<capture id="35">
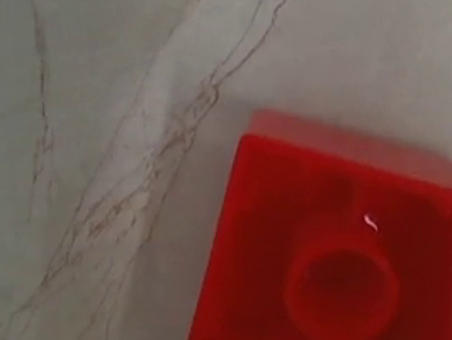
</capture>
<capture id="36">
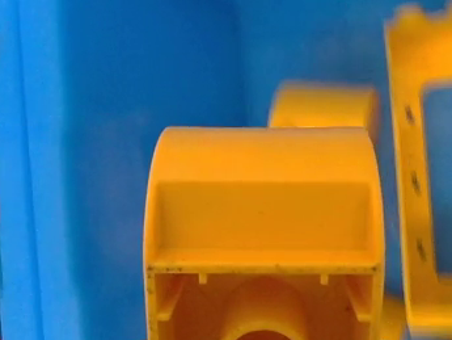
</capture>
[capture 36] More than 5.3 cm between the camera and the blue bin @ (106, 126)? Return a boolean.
True
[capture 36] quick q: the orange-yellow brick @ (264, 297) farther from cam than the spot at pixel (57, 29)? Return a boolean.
False
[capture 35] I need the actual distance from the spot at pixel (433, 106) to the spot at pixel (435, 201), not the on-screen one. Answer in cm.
Roughly 2.3 cm in a straight line.
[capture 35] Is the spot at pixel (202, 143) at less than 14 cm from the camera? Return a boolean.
True
